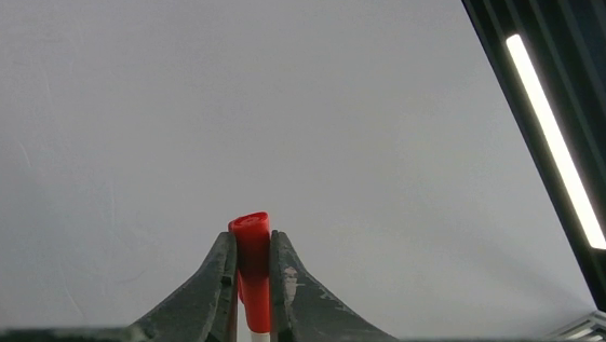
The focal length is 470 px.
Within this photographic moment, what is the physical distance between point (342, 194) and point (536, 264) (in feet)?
1.177

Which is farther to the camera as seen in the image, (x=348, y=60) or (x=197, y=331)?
(x=348, y=60)

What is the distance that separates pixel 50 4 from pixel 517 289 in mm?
907

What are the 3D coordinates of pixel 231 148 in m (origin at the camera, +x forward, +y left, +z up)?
(0.753, 0.117, 0.037)

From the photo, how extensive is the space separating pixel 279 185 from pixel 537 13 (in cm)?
205.6

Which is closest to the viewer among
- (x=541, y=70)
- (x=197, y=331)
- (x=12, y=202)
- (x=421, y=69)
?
(x=197, y=331)

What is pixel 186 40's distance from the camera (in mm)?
748

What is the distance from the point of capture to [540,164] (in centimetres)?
280.8

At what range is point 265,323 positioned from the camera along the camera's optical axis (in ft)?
0.486

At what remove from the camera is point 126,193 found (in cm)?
72.4

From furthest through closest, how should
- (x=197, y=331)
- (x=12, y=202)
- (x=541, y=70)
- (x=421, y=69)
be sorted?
(x=541, y=70)
(x=421, y=69)
(x=12, y=202)
(x=197, y=331)

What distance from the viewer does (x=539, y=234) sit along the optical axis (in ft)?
2.733

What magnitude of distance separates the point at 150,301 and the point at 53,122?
32.6cm

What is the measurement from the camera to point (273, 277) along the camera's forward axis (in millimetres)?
117

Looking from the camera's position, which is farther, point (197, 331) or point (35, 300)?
point (35, 300)

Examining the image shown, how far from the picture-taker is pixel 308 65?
77.8 cm

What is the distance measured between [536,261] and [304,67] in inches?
20.37

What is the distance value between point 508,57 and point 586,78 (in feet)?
1.507

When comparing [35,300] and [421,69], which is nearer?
[35,300]

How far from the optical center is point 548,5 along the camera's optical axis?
90.79 inches

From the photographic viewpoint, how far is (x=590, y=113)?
2.326 metres

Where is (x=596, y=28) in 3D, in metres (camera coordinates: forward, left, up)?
(2.174, -1.279, 0.623)

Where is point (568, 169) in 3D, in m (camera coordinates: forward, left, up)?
(2.615, -1.408, 0.003)
